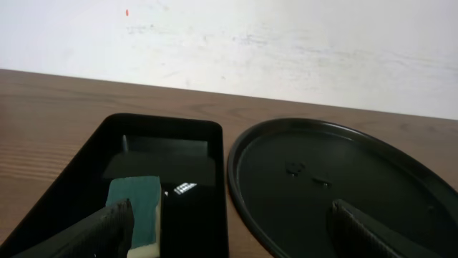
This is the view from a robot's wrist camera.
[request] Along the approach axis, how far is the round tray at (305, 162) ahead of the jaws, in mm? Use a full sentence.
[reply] For the fingertips to be even with the round tray at (305, 162), the arm must advance 269 mm.
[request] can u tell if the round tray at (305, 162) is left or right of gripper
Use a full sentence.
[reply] With the gripper as reference, the round tray at (305, 162) sits to the right.
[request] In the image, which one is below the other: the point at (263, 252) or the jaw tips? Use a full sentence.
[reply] The point at (263, 252) appears below the jaw tips in the image.
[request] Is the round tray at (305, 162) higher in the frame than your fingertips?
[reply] Yes.
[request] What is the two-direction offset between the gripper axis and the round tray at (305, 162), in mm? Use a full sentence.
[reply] It's 131 mm right and 158 mm down in the gripper's frame.
